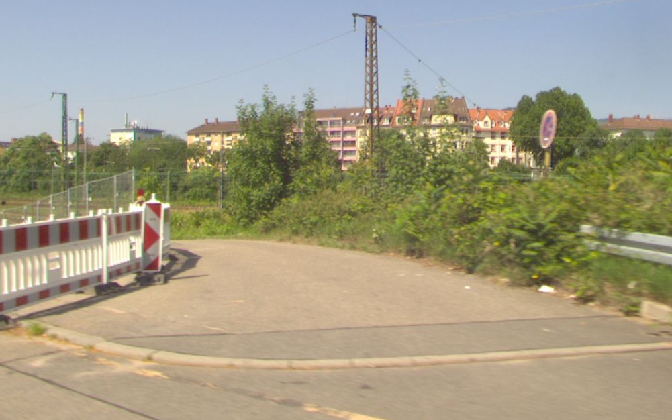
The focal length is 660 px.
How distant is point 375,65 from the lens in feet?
113

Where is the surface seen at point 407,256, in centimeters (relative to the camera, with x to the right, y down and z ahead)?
(143, 88, 1302)

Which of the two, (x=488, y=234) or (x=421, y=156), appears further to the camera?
(x=421, y=156)

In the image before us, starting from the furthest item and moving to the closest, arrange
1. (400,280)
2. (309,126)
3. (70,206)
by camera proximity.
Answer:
(70,206) > (309,126) > (400,280)

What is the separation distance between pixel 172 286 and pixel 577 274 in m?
5.65

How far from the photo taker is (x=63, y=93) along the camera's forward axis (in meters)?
70.9

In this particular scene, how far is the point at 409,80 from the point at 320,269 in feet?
26.7

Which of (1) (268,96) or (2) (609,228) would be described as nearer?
(2) (609,228)

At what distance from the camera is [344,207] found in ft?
59.5

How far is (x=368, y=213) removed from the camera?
17260 mm

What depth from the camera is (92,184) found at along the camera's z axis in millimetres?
22964

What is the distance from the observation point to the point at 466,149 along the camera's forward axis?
16.8 metres

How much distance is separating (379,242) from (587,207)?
231 inches

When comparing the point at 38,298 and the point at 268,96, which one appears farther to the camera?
the point at 268,96

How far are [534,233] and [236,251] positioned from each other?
25.3 feet

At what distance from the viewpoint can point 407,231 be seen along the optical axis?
12.4 metres

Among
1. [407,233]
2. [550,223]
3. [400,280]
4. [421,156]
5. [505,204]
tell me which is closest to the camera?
[550,223]

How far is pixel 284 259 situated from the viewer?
42.8ft

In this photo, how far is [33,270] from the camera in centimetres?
1151

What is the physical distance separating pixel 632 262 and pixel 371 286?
346 centimetres

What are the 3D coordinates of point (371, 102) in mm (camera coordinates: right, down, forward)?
(1901, -5420, 34425)

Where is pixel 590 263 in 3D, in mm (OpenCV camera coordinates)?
(3179, 642, 8130)

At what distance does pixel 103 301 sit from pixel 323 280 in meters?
3.15
